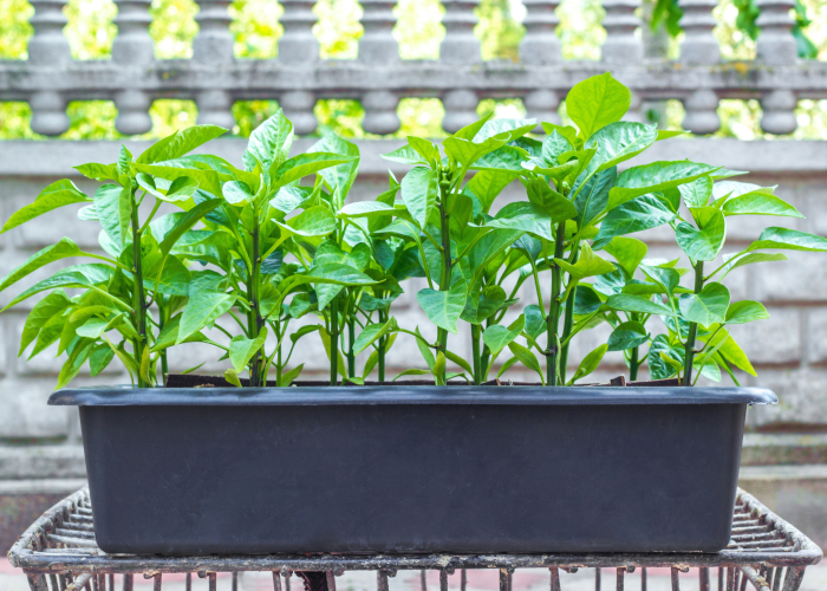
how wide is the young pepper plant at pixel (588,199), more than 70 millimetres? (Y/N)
Y
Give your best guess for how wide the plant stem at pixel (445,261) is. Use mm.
6 millimetres
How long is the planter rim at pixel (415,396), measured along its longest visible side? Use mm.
575 millimetres
